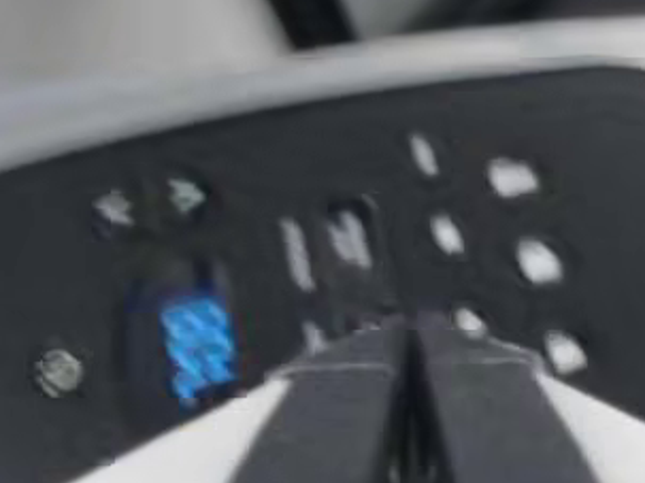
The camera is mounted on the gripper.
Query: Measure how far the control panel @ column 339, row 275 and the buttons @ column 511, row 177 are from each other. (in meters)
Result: 0.033m
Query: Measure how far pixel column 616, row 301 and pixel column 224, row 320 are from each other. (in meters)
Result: 0.062m
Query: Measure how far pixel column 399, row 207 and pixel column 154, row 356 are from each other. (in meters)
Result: 0.046m
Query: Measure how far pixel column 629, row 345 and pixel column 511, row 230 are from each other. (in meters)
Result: 0.027m
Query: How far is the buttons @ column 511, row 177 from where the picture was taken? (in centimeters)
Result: 22.2cm
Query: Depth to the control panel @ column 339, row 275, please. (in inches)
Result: 8.5in
